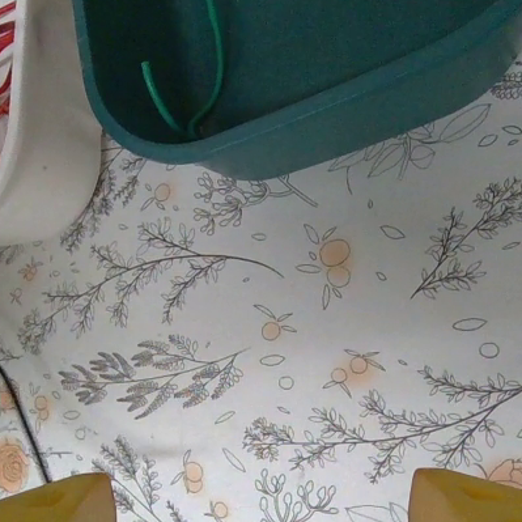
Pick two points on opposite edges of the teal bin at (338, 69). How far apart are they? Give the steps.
Real span ≈ 14.5 cm
Edges: (85, 83), (493, 83)
Span in the image = 493 - 85 = 408 px
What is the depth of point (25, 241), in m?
0.270
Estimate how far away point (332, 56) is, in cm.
21.3
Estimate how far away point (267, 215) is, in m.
0.224
